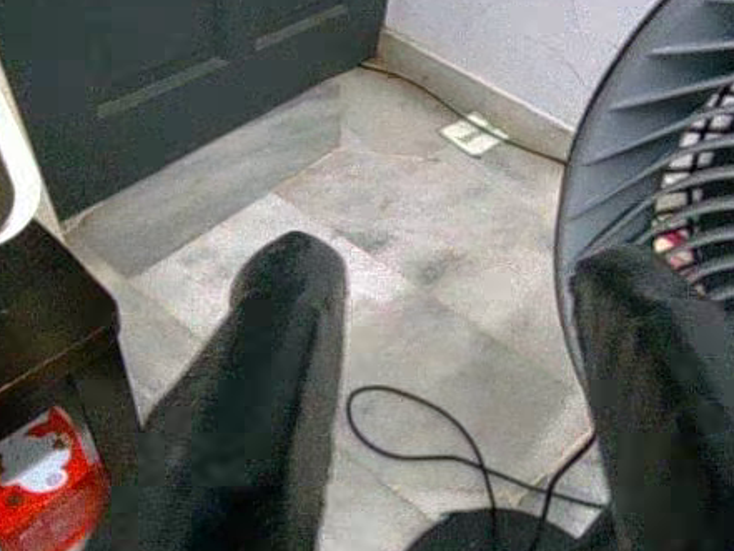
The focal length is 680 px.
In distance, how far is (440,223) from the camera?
1.148 meters

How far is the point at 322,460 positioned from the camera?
77mm

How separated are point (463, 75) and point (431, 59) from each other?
0.249ft

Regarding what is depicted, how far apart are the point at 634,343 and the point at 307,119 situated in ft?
4.090

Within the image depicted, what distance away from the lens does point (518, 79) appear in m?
1.271

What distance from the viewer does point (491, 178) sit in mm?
1242

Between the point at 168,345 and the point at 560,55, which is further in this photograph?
the point at 560,55

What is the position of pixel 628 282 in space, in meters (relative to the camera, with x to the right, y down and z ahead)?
(0.034, 0.001, 0.087)

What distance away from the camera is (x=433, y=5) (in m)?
1.292

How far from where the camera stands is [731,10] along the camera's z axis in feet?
0.600

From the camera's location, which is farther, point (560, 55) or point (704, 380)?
point (560, 55)

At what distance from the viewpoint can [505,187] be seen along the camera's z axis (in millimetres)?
1230

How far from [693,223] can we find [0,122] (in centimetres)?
31.8

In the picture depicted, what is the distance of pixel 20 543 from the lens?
704mm

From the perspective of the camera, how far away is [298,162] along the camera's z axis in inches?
47.11

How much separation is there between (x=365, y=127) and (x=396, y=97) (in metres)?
0.126

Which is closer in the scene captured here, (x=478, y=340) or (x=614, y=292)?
(x=614, y=292)

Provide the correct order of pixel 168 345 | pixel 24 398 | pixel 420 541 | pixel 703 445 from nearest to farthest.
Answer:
pixel 703 445, pixel 24 398, pixel 420 541, pixel 168 345

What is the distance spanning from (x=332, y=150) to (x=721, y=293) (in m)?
1.043

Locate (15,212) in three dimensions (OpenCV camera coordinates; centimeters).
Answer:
(-18.2, -3.3, 35.8)

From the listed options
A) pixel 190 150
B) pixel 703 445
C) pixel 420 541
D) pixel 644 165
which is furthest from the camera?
pixel 190 150

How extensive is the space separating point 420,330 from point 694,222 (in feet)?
2.562

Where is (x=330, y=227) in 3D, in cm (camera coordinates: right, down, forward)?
(-6.0, -7.9, 110.8)
